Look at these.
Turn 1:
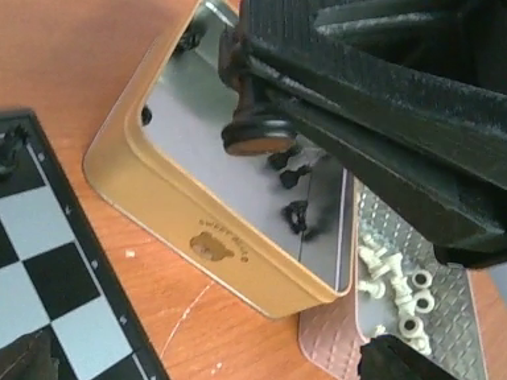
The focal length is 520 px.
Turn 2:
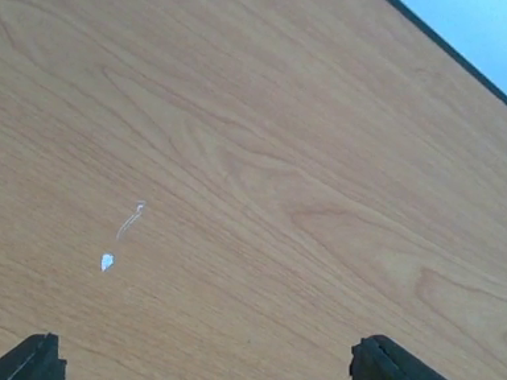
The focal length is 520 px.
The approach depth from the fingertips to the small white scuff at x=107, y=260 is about 5.3 in.
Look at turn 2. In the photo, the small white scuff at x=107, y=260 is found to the left of the gripper.
